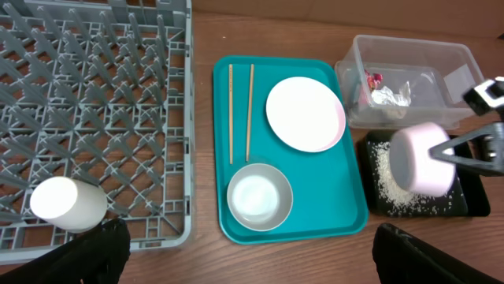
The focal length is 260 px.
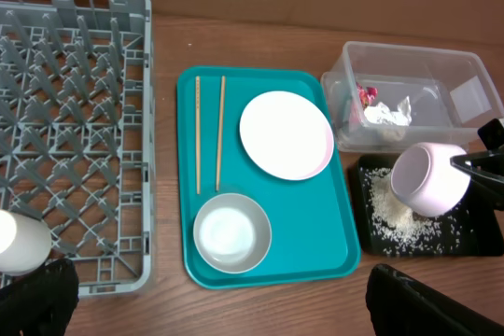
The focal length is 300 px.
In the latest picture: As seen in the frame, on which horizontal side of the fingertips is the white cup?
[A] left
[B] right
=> B
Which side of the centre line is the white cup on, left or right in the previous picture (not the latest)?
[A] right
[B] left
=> B
